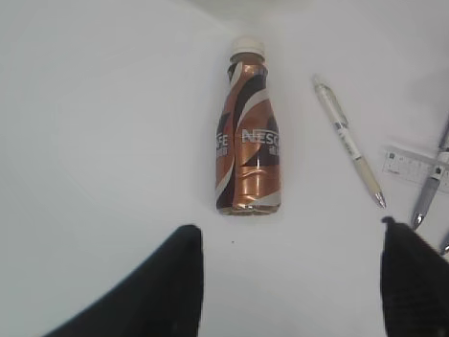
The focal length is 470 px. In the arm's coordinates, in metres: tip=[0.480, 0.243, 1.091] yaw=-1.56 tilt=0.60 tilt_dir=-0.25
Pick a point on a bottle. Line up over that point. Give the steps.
Bottle: at (247, 132)
Going straight down, the gripper lands at: (227, 241)
Error right in the image ~ 0.011 m
Error up in the image ~ 0.092 m
Image right, in the arm's axes = (cos(yaw), sin(yaw)) = (cos(-1.56), sin(-1.56)) = (0.011, -1.000)
Image up, in the arm's axes = (-sin(yaw), cos(yaw)) = (1.000, 0.011)
Move = error right * image right + error up * image up = 0.011 * (0.011, -1.000) + 0.092 * (1.000, 0.011) = (0.092, -0.010) m
Goal = tip + move = (0.480, 0.243) + (0.092, -0.010) = (0.572, 0.233) m
Length of the move = sqrt(0.092**2 + (-0.010)**2) = 0.093 m
Lined up already (within 0.02 m)? 0.093 >= 0.02, so no
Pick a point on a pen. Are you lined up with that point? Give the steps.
Pen: at (325, 96)
Going straight down, the gripper lands at: (227, 241)
Error right in the image ~ 0.093 m
Error up in the image ~ 0.143 m
Image right, in the arm's axes = (cos(yaw), sin(yaw)) = (cos(-1.56), sin(-1.56)) = (0.011, -1.000)
Image up, in the arm's axes = (-sin(yaw), cos(yaw)) = (1.000, 0.011)
Move = error right * image right + error up * image up = 0.093 * (0.011, -1.000) + 0.143 * (1.000, 0.011) = (0.144, -0.091) m
Goal = tip + move = (0.480, 0.243) + (0.144, -0.091) = (0.624, 0.152) m
Length of the move = sqrt(0.144**2 + (-0.091)**2) = 0.170 m
Lined up (within 0.02 m)? 0.170 >= 0.02, so no
